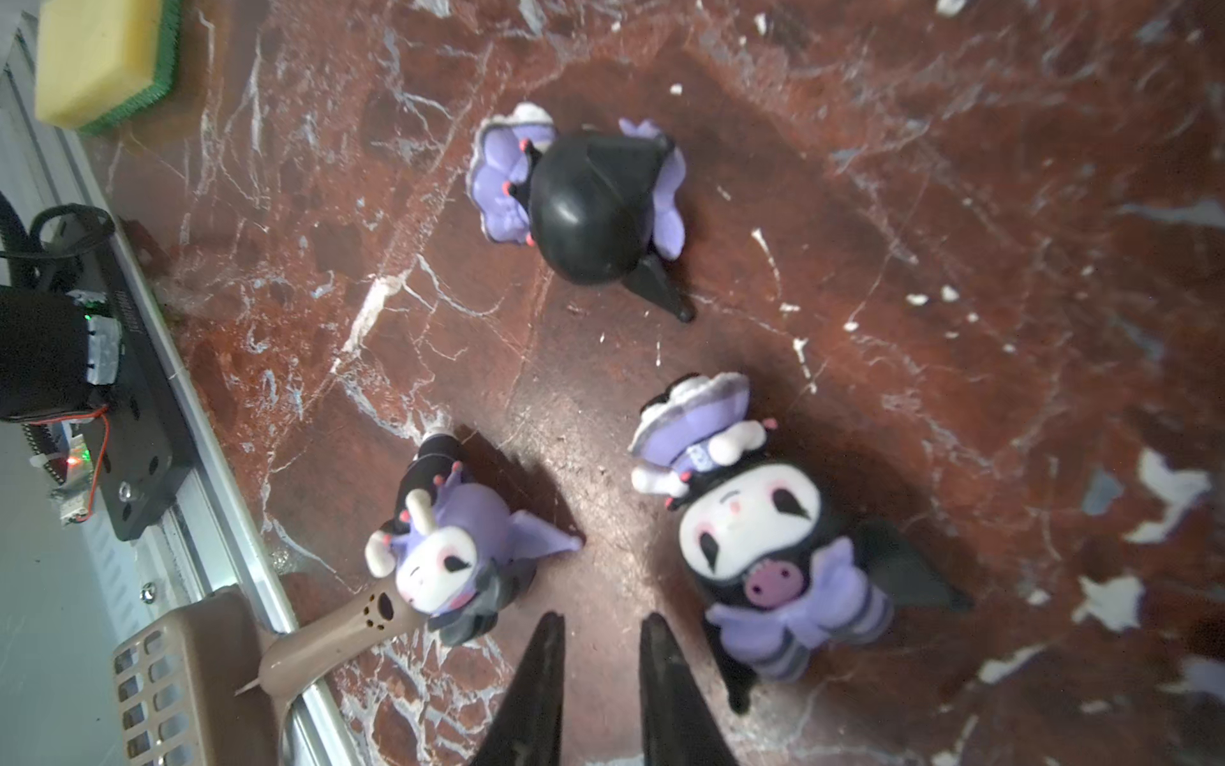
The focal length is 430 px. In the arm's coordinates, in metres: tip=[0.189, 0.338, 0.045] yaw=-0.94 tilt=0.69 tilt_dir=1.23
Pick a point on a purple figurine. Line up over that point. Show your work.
Purple figurine: at (461, 551)
Spot straight below the gripper: (641, 580)
Gap right in the image ~ -0.039 m
Gap up in the image ~ 0.011 m
Image right, in the arm's axes = (cos(yaw), sin(yaw)) = (cos(-0.94), sin(-0.94)) = (0.590, -0.808)
Image up, in the arm's axes = (-sin(yaw), cos(yaw)) = (0.808, 0.590)
Move = gap right * image right + gap up * image up = -0.039 * (0.590, -0.808) + 0.011 * (0.808, 0.590) = (-0.014, 0.038) m
Target = tip + move = (0.189, 0.338) + (-0.014, 0.038) = (0.175, 0.376) m
Length of the move = sqrt((-0.014)**2 + 0.038**2) = 0.040 m
Lined up before the move (within 0.02 m)? 0.040 >= 0.02, so no
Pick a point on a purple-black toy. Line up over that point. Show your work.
Purple-black toy: at (806, 576)
Spot straight below the gripper: (641, 580)
Gap right in the image ~ 0.043 m
Gap up in the image ~ 0.015 m
Image right, in the arm's axes = (cos(yaw), sin(yaw)) = (cos(-0.94), sin(-0.94)) = (0.590, -0.808)
Image up, in the arm's axes = (-sin(yaw), cos(yaw)) = (0.808, 0.590)
Move = gap right * image right + gap up * image up = 0.043 * (0.590, -0.808) + 0.015 * (0.808, 0.590) = (0.037, -0.026) m
Target = tip + move = (0.189, 0.338) + (0.037, -0.026) = (0.226, 0.312) m
Length of the move = sqrt(0.037**2 + (-0.026)**2) = 0.045 m
Lined up before the move (within 0.02 m)? 0.045 >= 0.02, so no
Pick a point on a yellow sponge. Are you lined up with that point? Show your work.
Yellow sponge: at (104, 46)
Spot straight below the gripper: (641, 580)
Gap right in the image ~ -0.289 m
Gap up in the image ~ 0.236 m
Image right, in the arm's axes = (cos(yaw), sin(yaw)) = (cos(-0.94), sin(-0.94)) = (0.590, -0.808)
Image up, in the arm's axes = (-sin(yaw), cos(yaw)) = (0.808, 0.590)
Move = gap right * image right + gap up * image up = -0.289 * (0.590, -0.808) + 0.236 * (0.808, 0.590) = (0.020, 0.373) m
Target = tip + move = (0.189, 0.338) + (0.020, 0.373) = (0.209, 0.711) m
Length of the move = sqrt(0.020**2 + 0.373**2) = 0.374 m
Lined up (within 0.02 m)? 0.374 >= 0.02, so no
